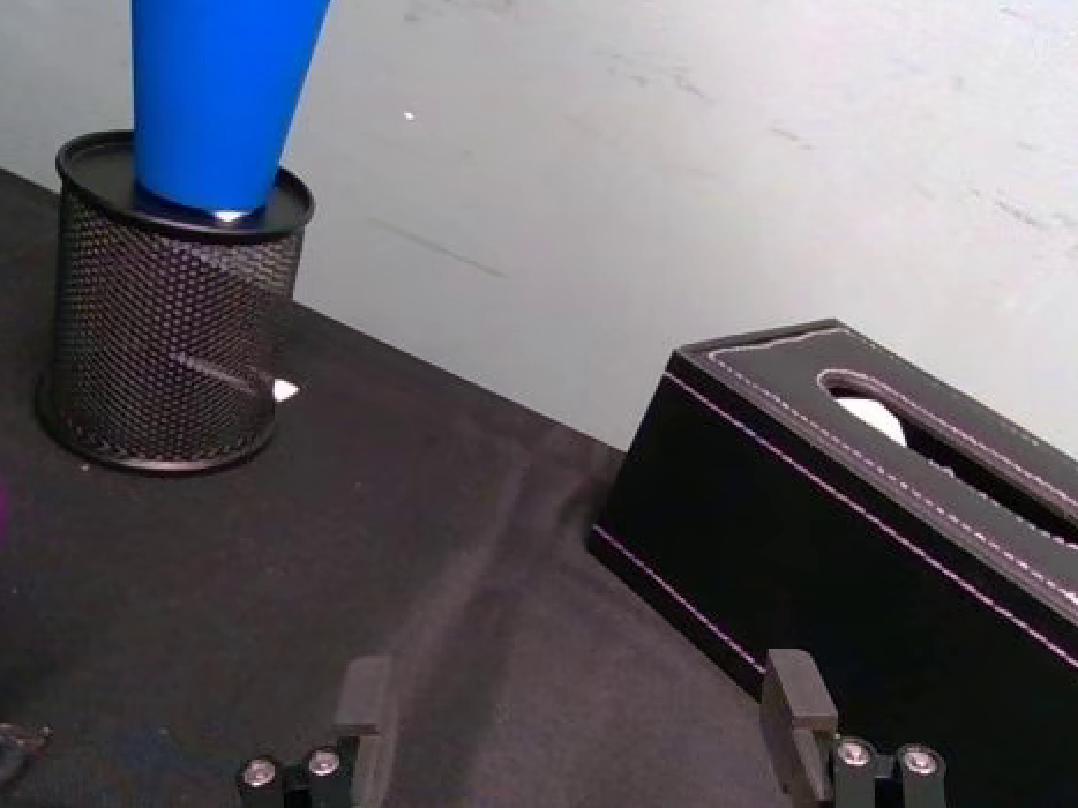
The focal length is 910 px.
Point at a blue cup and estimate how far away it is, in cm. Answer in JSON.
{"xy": [229, 3], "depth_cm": 26.1}
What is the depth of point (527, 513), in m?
0.38
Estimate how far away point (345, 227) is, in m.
0.76
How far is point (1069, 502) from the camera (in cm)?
32.8
